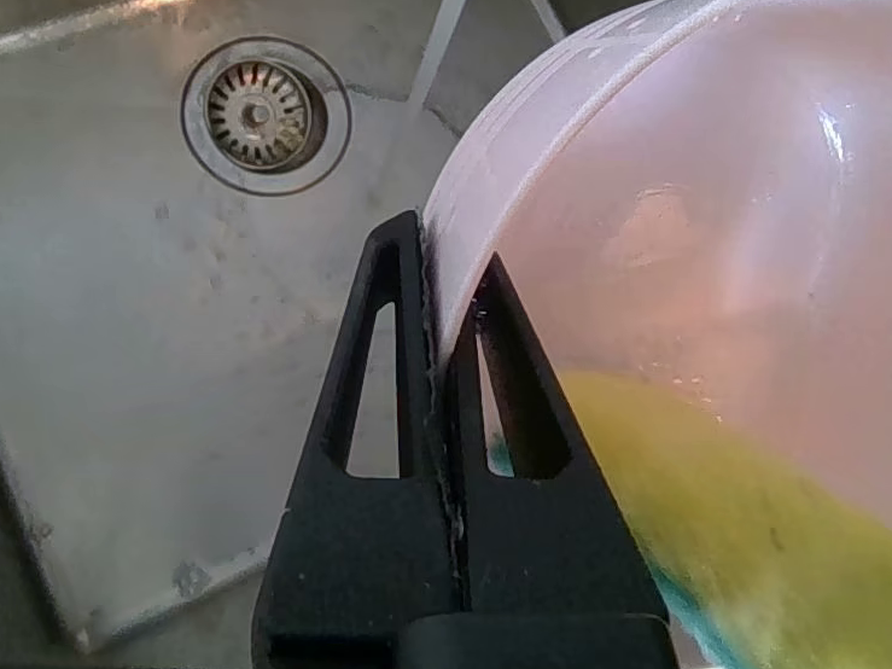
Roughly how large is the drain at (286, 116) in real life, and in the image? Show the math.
True span ≈ 11.6 cm
Edge pixels: (182, 116), (349, 116)
Span in the image = 349 − 182 = 167 px
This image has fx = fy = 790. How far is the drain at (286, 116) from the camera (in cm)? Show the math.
Distance = focal length × true span / span in the image = 790 × 11.6 / 167 = 54.9 cm
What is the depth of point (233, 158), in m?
0.54
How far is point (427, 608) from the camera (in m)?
0.08
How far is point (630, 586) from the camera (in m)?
0.08
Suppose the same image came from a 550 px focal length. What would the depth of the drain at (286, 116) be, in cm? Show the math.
Distance = focal length × true span / span in the image = 550 × 11.6 / 167 = 38.2 cm
